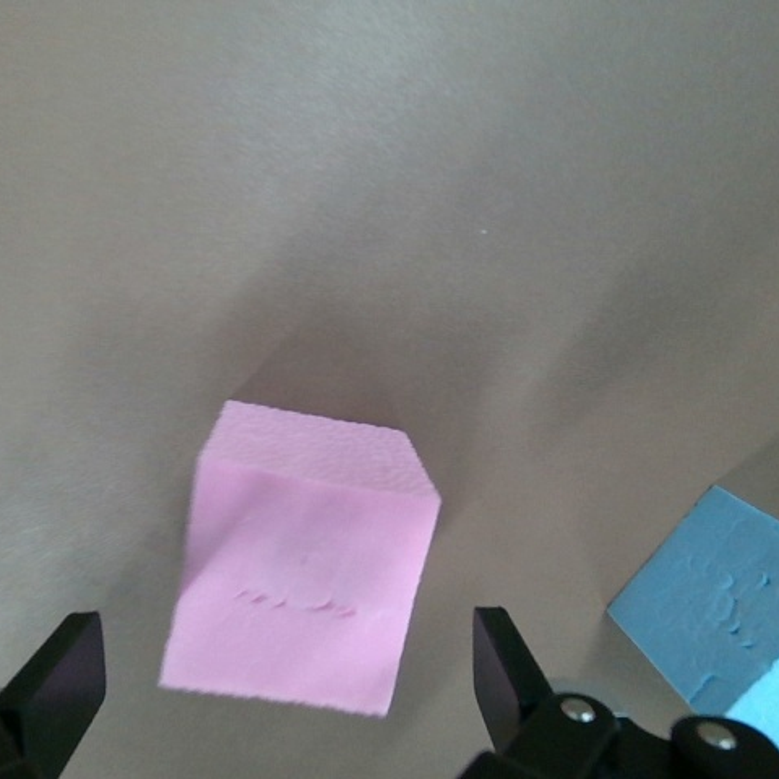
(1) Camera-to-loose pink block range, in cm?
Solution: 15.6 centimetres
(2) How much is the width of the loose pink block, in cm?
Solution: 5.9 centimetres
